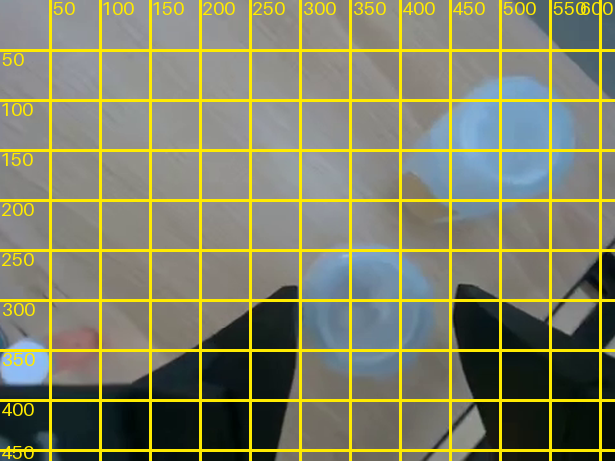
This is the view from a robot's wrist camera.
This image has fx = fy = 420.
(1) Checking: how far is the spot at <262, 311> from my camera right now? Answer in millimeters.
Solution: approximately 89 millimeters
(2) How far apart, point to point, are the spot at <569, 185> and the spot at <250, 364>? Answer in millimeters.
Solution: approximately 153 millimeters
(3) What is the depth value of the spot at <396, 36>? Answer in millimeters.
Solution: approximately 165 millimeters
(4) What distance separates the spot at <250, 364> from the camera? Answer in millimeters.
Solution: approximately 70 millimeters
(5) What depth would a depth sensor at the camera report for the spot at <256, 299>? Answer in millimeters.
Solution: approximately 155 millimeters
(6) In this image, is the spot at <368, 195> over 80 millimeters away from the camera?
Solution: yes
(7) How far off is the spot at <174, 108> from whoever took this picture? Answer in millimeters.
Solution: approximately 161 millimeters
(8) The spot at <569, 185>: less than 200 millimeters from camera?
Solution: yes
